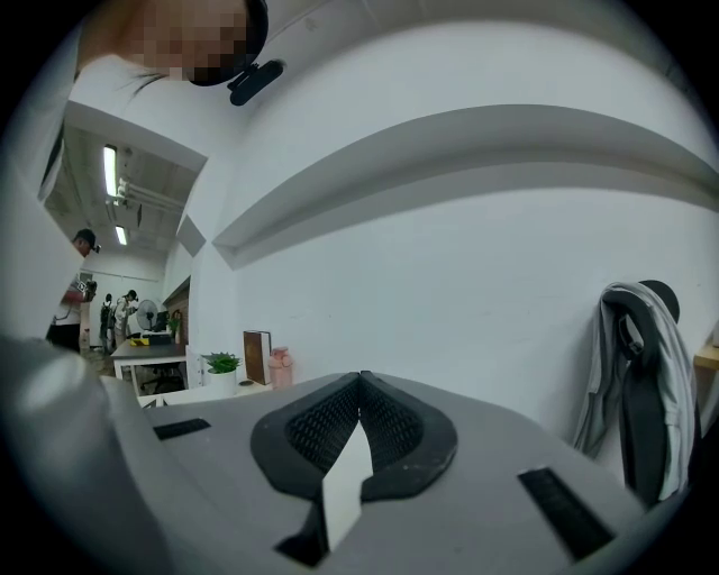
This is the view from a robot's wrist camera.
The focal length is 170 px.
Question: The point at (x=208, y=212) to the point at (x=502, y=358), how far (cm)? Number only.
Answer: 144.2

Question: does the point at (x=449, y=375) exceed 14 centimeters in distance from the camera
Return a boolean.
Answer: True

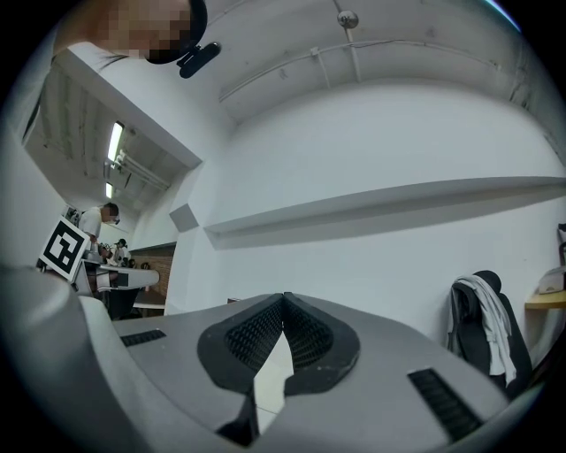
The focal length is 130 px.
Question: The point at (x=184, y=157) to the point at (x=400, y=176), how far (cm)? Number only.
Answer: 168.4

Question: does the point at (x=327, y=330) exceed 10 centimeters in distance from the camera
Return a boolean.
Answer: False

